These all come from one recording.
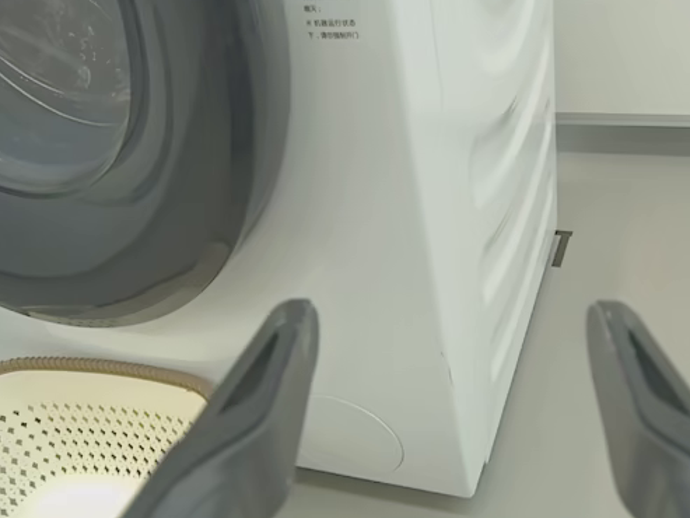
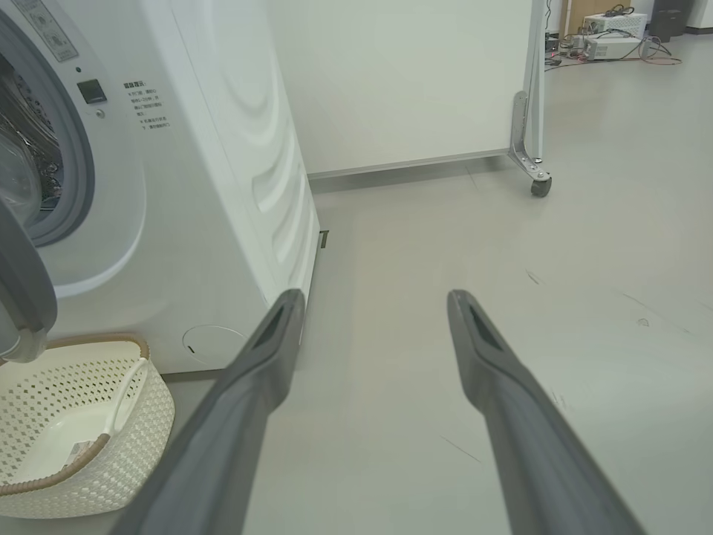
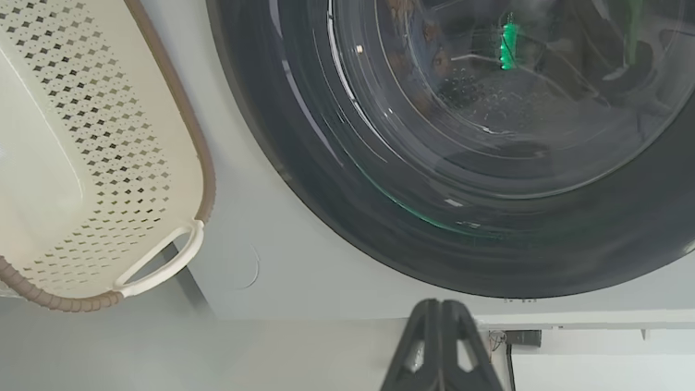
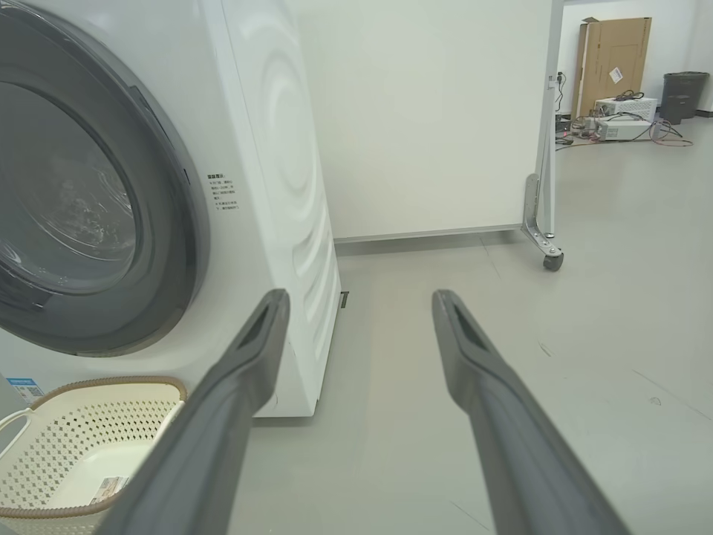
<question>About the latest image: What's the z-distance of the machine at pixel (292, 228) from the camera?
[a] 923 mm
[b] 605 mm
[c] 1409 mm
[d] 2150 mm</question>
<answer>b</answer>
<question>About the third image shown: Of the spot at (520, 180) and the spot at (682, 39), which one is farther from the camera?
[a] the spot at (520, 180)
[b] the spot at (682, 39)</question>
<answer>a</answer>
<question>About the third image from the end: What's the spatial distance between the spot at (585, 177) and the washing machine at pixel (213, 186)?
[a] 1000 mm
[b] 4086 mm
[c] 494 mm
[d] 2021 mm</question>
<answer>a</answer>
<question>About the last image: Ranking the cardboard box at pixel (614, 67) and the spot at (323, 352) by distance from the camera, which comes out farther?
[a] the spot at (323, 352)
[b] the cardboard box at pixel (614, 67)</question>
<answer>b</answer>
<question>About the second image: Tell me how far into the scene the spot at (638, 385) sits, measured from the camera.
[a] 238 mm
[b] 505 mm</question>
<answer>b</answer>
